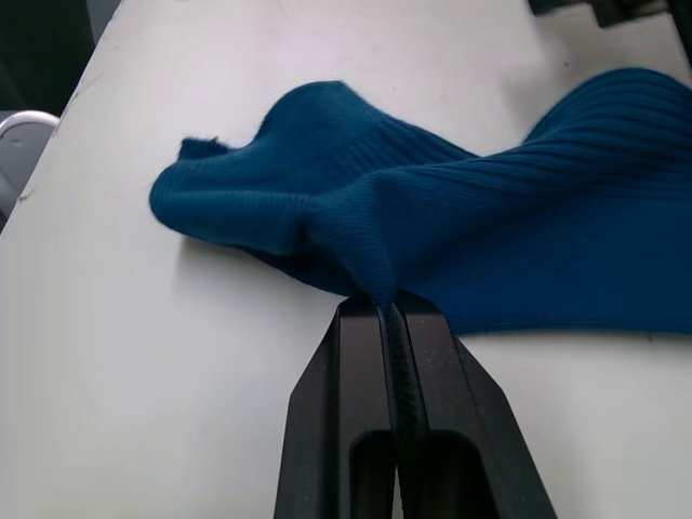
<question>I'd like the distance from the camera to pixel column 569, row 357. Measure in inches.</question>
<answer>3.7 inches</answer>
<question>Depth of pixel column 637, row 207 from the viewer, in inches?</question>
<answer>4.3 inches</answer>
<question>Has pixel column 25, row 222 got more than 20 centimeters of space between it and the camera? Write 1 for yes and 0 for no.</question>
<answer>0</answer>
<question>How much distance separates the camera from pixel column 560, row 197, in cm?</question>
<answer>10.6 centimeters</answer>
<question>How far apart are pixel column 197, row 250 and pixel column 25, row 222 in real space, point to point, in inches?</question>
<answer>1.9 inches</answer>
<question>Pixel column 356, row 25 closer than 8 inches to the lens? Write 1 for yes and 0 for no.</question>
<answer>1</answer>
